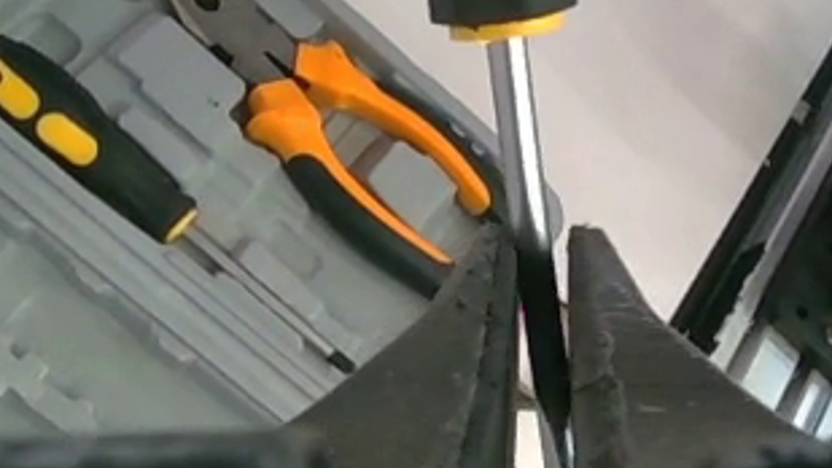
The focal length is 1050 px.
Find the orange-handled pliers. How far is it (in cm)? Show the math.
Position in the image: (294, 79)
Opposite edges: (275, 155), (346, 51)
Span in the image = √((346 - 275)² + (155 - 51)²) = 126 px
True span ≈ 4.6 cm
Depth = focal length · true span / span in the image = 1050 · 4.6 / 126 = 38.3 cm
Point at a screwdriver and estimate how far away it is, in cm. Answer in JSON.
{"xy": [14, 79], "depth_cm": 31.3}
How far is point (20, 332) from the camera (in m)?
0.30
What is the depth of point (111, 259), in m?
0.32
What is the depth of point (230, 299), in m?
0.33
